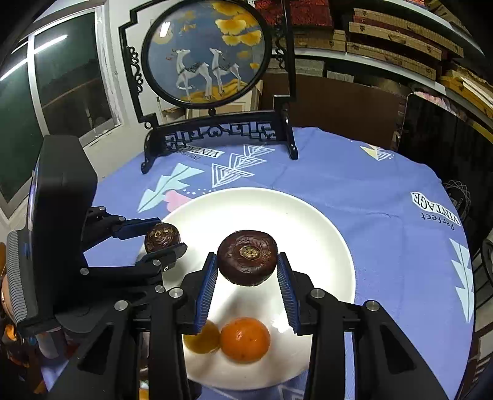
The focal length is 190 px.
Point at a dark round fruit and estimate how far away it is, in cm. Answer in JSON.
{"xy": [247, 254], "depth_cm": 11.6}
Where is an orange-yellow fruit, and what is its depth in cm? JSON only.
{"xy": [245, 338], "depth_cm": 13.1}
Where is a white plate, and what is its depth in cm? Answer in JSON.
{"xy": [315, 249], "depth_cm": 22.3}
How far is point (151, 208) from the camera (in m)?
0.33
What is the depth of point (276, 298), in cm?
19.2
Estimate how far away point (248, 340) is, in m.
0.13
